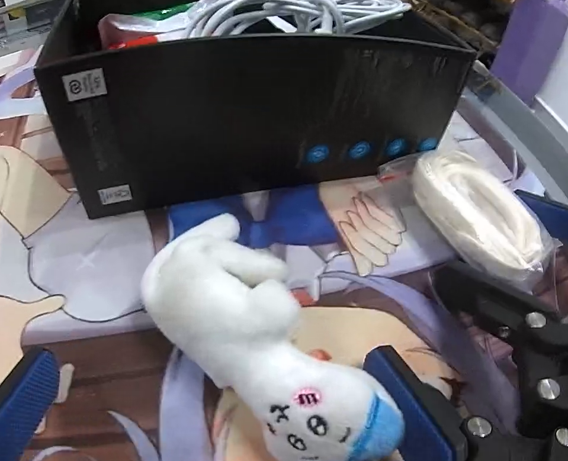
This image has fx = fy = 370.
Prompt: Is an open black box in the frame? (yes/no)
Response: Yes.

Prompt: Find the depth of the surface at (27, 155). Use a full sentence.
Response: Looking through the camera, the surface at (27, 155) is about 6.2 inches away.

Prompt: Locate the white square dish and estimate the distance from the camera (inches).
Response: I can't find the white square dish in this picture.

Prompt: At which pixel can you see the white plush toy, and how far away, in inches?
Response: (243, 324), 3.6 inches

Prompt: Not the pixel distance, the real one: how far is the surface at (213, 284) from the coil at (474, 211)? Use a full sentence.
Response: The vector from the surface at (213, 284) to the coil at (474, 211) has a length of 4.6 inches.

